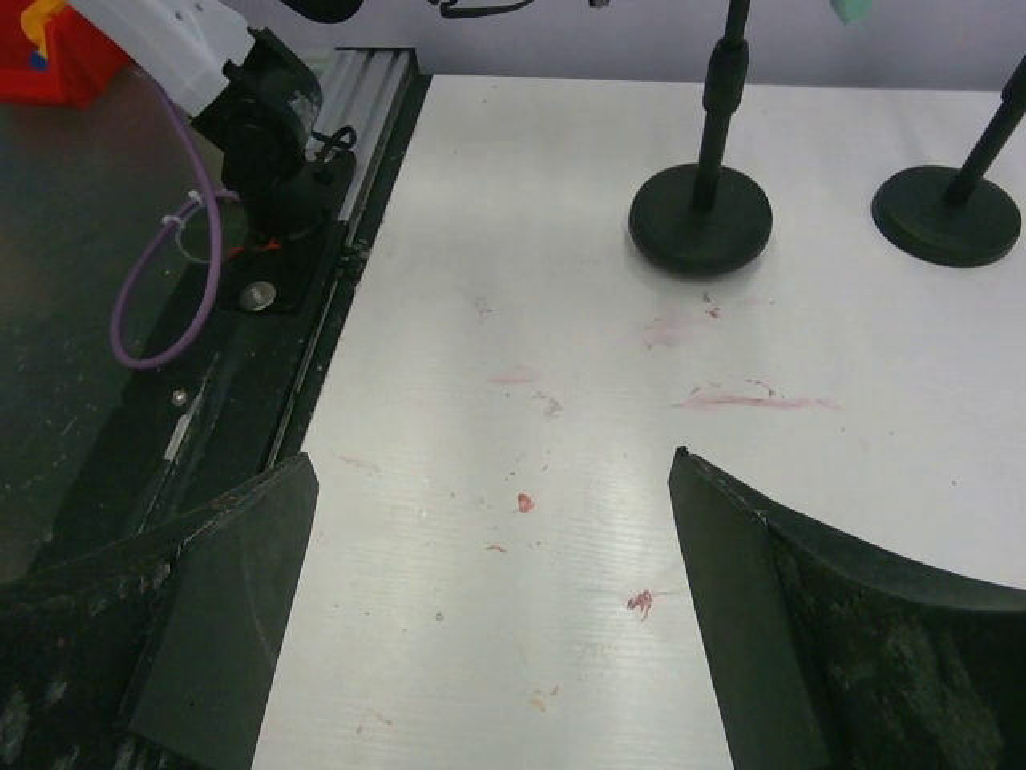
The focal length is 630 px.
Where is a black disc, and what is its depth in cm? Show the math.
Pixel: (685, 241)
Edges: (631, 214), (770, 228)
Size in the image = sqrt((770 - 631)^2 + (228 - 214)^2) = 140 px
Real size ≈ 11.1 cm
Distance from the camera = focal length * real size / size in the image = 630 * 11.1 / 140 = 50.0 cm
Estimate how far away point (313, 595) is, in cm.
37.6
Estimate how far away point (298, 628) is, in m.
0.366
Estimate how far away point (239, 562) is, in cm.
10.8
